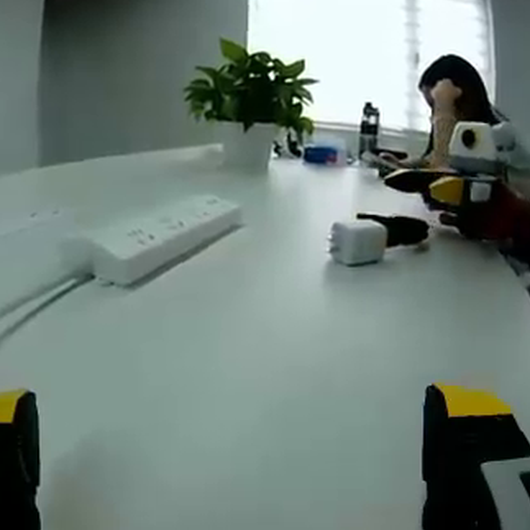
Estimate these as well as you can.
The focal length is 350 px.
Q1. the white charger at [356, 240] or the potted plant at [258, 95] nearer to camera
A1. The white charger

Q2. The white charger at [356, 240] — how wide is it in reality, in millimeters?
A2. 40 millimeters

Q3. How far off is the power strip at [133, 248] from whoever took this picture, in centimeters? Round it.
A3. 27 centimeters

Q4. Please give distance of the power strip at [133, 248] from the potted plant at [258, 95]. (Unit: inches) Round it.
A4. 28 inches

